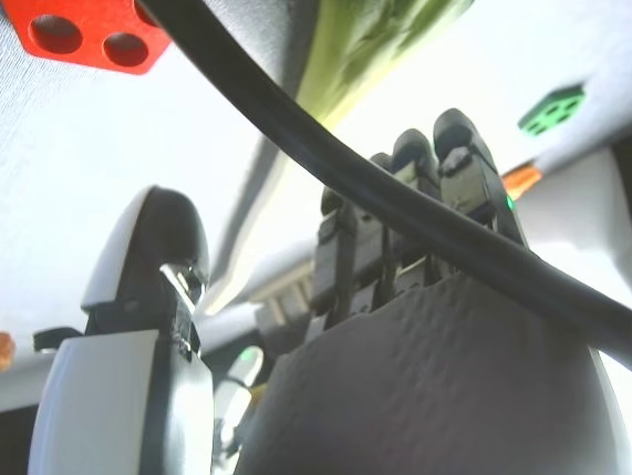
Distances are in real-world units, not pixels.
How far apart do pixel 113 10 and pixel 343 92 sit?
8.5 cm

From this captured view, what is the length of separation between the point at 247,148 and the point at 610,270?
0.510m

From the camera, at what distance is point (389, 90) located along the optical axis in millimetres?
193

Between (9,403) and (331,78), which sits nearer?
(331,78)

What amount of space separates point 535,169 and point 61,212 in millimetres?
441

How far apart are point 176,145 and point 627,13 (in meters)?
0.273

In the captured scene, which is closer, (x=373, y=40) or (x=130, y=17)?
(x=130, y=17)

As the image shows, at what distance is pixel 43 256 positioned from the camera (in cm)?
22.8

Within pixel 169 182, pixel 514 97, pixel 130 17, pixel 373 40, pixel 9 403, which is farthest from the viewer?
pixel 9 403

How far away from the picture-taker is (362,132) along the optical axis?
0.221m

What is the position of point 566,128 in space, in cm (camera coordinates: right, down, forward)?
(25.0, -10.9, 34.3)

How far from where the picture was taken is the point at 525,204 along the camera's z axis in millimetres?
495

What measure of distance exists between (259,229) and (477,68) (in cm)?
17.7

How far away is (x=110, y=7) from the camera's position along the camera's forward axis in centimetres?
10.7

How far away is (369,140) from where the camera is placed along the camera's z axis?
0.756 feet

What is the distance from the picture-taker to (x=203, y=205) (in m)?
0.238

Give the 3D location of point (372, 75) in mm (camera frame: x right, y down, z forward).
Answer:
(23, -67, 149)

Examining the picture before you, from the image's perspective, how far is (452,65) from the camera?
0.192m

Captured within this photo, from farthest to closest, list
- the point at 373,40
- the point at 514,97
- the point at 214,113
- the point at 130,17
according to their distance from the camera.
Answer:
the point at 514,97
the point at 214,113
the point at 373,40
the point at 130,17

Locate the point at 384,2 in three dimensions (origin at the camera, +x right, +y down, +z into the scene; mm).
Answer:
(25, -84, 128)

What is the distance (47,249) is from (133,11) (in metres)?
0.172

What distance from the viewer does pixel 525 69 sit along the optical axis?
22.0 centimetres

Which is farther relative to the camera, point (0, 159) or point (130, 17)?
point (0, 159)
